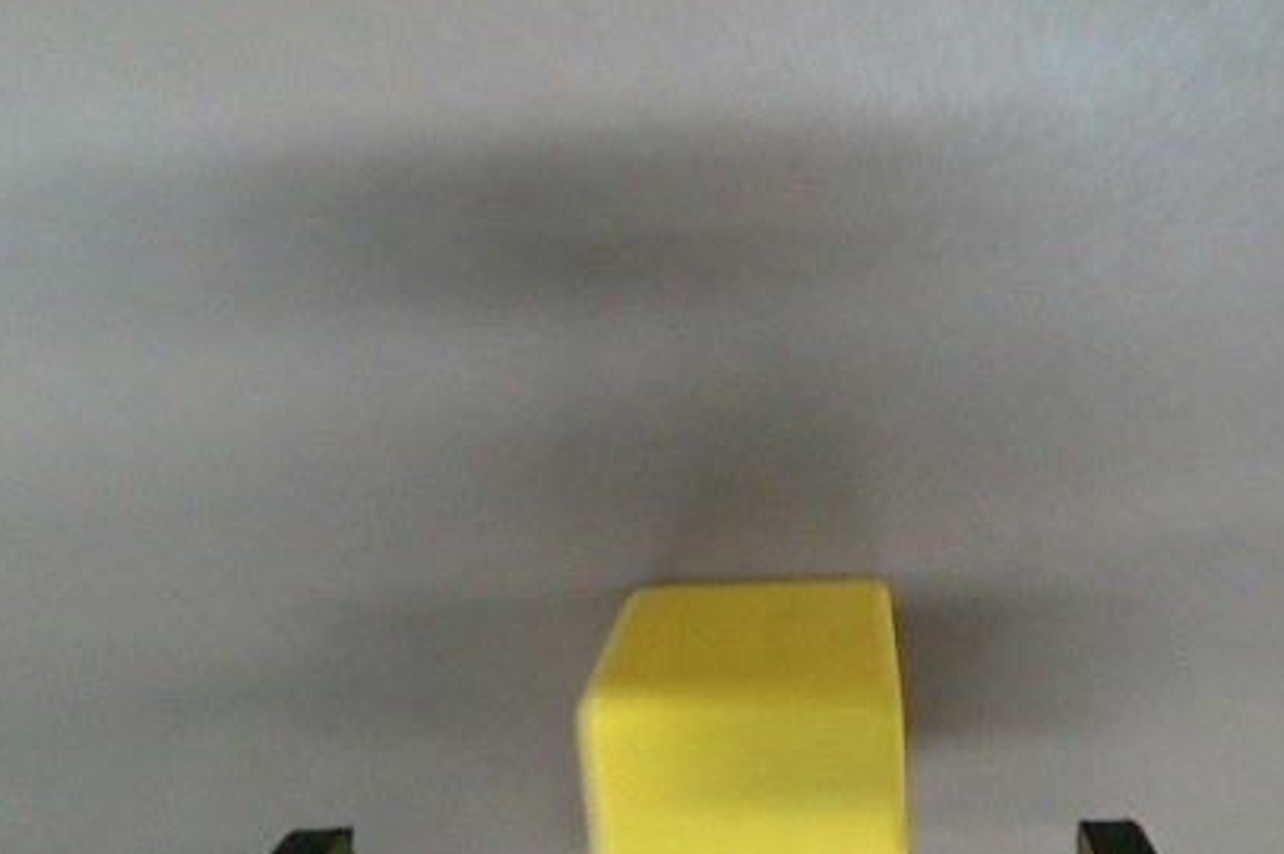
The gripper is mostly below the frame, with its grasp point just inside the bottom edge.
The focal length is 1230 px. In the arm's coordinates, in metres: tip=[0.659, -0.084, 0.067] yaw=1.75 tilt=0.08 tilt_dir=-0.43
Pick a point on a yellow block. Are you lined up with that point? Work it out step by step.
Yellow block: at (744, 703)
Where the gripper would land: (735, 755)
Error right in the picture: about 0.001 m
Error up in the picture: about 0.008 m
Picture right, in the arm's axes = (cos(yaw), sin(yaw)) = (cos(1.75), sin(1.75)) = (-0.178, 0.984)
Picture up, in the arm's axes = (-sin(yaw), cos(yaw)) = (-0.984, -0.178)
Move = error right * picture right + error up * picture up = 0.001 * (-0.178, 0.984) + 0.008 * (-0.984, -0.178) = (-0.008, 0.000) m
New position = tip + move = (0.659, -0.084) + (-0.008, 0.000) = (0.651, -0.084) m
Distance to move = sqrt((-0.008)^2 + 0.000^2) = 0.008 m
Lined up (within 0.02 m)? 0.008 < 0.02, so yes
